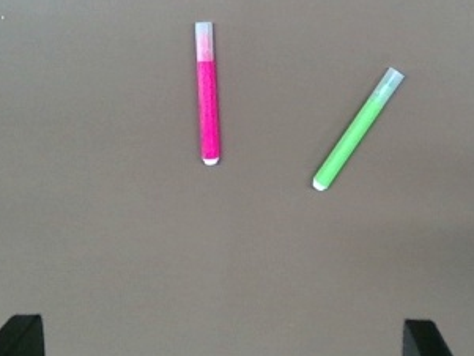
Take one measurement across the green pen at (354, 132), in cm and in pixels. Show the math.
Real size ≈ 13.2 cm
Endpoints: (317, 188), (397, 71)
Apparent size = sqrt((397 - 317)^2 + (188 - 71)^2) = 142 px
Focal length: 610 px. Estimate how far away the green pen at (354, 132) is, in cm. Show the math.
Distance = focal length * real size / apparent size = 610 * 13.2 / 142 = 56.7 cm
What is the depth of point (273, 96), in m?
0.570
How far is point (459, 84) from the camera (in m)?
0.563
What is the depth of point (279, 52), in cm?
56.3
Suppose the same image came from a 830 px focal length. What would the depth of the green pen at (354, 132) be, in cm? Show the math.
Distance = focal length * real size / apparent size = 830 * 13.2 / 142 = 77.2 cm
